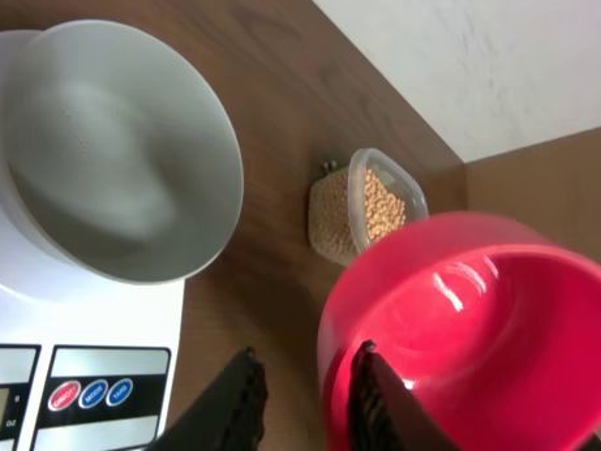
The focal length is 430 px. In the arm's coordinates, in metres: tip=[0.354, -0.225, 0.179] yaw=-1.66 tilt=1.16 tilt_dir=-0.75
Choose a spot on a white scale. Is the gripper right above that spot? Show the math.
White scale: pixel (34, 343)
Where the gripper would land: (307, 376)
Offset right in the image ≈ 0.009 m (measured in the arm's xy plane; from this camera angle, the point appears left of the landing spot)
Offset up in the image ≈ 0.014 m
Image right, in the arm's axes = (cos(yaw), sin(yaw)) = (cos(-1.66), sin(-1.66)) = (-0.089, -0.996)
Image up, in the arm's axes = (-sin(yaw), cos(yaw)) = (0.996, -0.089)
Move = offset right · image right + offset up · image up = 0.009 · (-0.089, -0.996) + 0.014 · (0.996, -0.089) = (0.013, -0.010) m
Goal = tip + move = (0.354, -0.225) + (0.013, -0.010) = (0.367, -0.235) m
Distance to move = √(0.013² + (-0.010)²) = 0.016 m
Lined up (within 0.02 m)? 0.016 < 0.02, so yes
